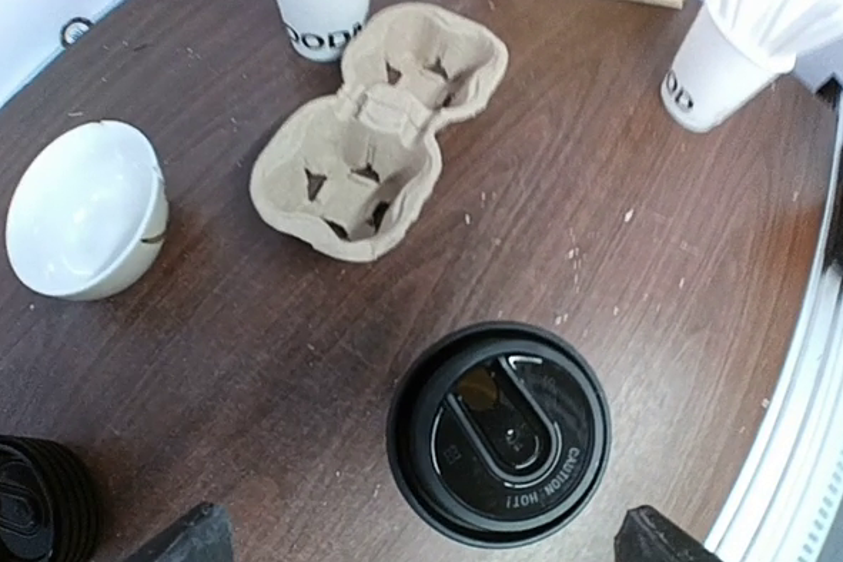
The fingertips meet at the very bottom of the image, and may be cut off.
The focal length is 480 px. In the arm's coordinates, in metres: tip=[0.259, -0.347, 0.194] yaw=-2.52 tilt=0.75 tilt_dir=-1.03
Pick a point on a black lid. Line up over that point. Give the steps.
Black lid: pixel (501, 420)
Where the gripper would land: (411, 503)
Offset right in the image ≈ 0.032 m
Offset up in the image ≈ 0.030 m
Image right, in the arm's axes = (cos(yaw), sin(yaw)) = (cos(-2.52), sin(-2.52)) = (-0.813, -0.582)
Image up, in the arm's axes = (-sin(yaw), cos(yaw)) = (0.582, -0.813)
Move = offset right × image right + offset up × image up = 0.032 × (-0.813, -0.582) + 0.030 × (0.582, -0.813) = (-0.009, -0.043) m
New position = tip + move = (0.259, -0.347) + (-0.009, -0.043) = (0.250, -0.390) m
Length of the move = √((-0.009)² + (-0.043)²) = 0.044 m
Lined up before moving (within 0.02 m)? 0.044 ≥ 0.02, so no
